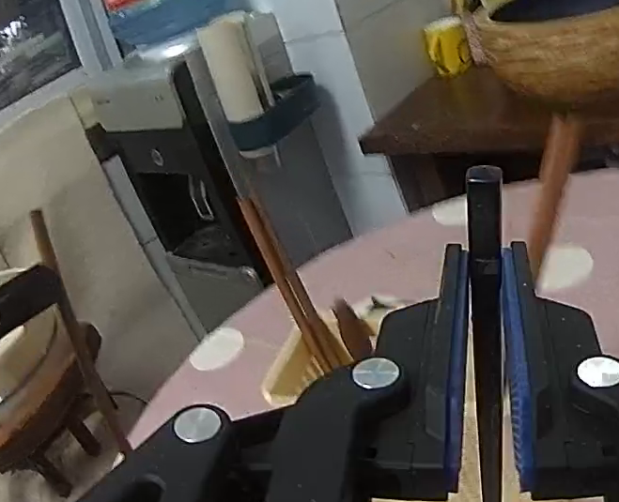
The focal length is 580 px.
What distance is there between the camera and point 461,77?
1107 millimetres

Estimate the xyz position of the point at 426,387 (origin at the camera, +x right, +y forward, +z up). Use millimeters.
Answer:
(17, 88, -22)

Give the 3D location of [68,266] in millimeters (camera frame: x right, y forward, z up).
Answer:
(-516, 1156, -57)

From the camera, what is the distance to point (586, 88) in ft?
2.487

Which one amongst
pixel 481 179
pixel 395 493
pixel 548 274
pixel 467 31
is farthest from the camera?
pixel 467 31

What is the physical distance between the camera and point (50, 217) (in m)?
1.119

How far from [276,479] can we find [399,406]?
0.078 feet

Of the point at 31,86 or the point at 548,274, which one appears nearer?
the point at 548,274

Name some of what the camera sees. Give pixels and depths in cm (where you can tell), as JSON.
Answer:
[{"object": "pot", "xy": [13, 379]}, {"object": "wooden-handled utensil", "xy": [552, 178], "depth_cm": 25.7}, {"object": "black chopstick", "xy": [485, 222], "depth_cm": 12.2}]

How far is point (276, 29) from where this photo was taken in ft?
3.552

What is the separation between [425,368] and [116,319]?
1.249 m

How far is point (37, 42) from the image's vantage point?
111.7 cm

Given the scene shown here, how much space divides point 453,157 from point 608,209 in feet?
1.525

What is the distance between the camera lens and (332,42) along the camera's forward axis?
3.358 ft

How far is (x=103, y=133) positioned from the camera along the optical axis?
117.7cm

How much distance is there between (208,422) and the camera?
0.273 ft

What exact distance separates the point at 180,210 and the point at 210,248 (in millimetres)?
100

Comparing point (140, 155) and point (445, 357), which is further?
point (140, 155)
